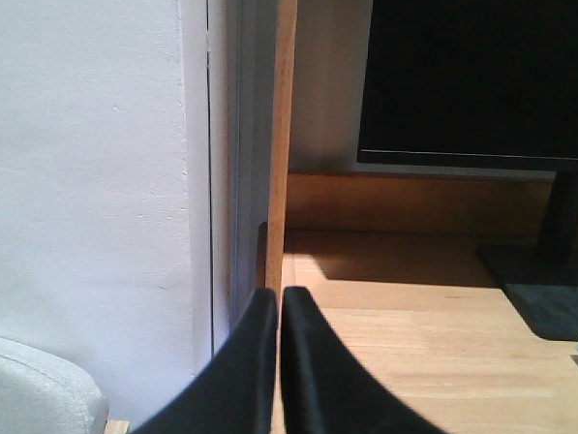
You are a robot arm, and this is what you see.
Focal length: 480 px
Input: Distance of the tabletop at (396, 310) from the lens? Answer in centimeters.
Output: 48.6 cm.
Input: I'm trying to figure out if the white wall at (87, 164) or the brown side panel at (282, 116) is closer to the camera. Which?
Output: The brown side panel.
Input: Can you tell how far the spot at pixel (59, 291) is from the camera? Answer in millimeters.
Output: 420 mm.
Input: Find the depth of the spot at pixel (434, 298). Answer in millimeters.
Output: 507 mm.
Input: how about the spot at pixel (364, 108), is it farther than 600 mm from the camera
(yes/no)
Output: No.
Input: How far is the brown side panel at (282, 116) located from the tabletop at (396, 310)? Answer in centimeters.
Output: 24.8 cm.
